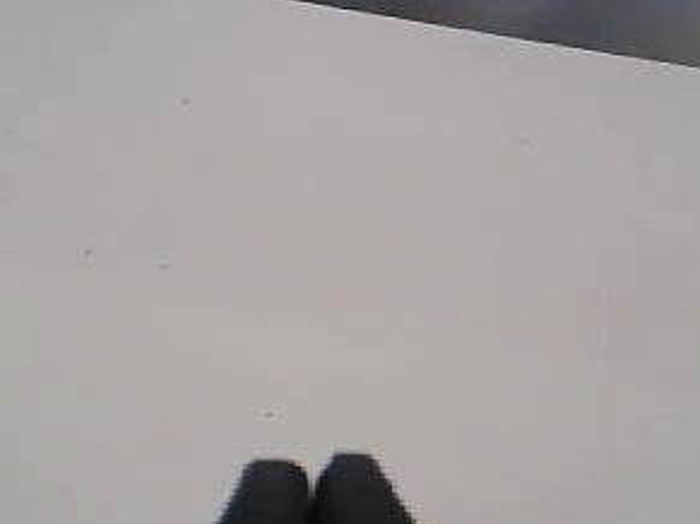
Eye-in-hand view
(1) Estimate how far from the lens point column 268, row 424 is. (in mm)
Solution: Roughly 388 mm from the viewpoint.
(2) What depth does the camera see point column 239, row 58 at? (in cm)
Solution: About 62 cm.
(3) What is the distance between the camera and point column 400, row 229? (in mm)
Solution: Approximately 501 mm.
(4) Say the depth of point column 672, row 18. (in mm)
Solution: It's 879 mm away.
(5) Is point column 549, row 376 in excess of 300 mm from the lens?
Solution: Yes.
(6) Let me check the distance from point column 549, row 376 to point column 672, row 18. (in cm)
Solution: The distance is about 52 cm.
